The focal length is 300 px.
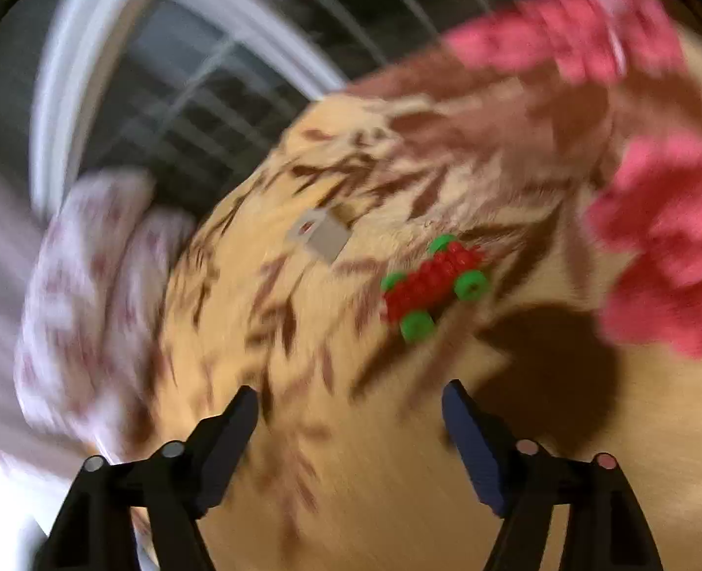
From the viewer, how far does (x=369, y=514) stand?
144 mm

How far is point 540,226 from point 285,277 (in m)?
0.226

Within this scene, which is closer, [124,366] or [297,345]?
[297,345]

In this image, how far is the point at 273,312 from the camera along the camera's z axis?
0.278m

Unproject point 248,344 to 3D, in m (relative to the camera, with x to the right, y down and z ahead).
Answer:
(-0.101, 0.056, 0.281)

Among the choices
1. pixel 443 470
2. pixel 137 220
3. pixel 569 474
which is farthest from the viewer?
pixel 137 220

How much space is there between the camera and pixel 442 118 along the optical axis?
0.839 ft

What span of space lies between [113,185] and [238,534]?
0.649 m

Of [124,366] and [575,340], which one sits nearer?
[575,340]

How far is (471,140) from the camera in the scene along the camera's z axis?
0.731 feet

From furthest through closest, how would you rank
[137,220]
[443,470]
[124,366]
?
[137,220] → [124,366] → [443,470]

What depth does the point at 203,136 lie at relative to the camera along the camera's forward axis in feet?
1.968

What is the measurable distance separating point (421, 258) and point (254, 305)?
0.601 ft

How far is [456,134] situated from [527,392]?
0.218 m

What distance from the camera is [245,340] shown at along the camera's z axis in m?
0.286

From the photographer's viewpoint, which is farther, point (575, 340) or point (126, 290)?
point (126, 290)

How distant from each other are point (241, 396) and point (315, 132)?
0.386 metres

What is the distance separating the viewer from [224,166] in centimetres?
68.9

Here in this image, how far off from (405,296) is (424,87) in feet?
0.913

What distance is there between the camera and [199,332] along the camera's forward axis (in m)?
0.360

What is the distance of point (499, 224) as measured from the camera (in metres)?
0.175

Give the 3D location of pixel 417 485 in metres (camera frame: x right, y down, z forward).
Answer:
(0.038, 0.111, 0.139)

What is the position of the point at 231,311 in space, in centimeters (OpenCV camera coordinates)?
(-14.0, 2.9, 33.4)
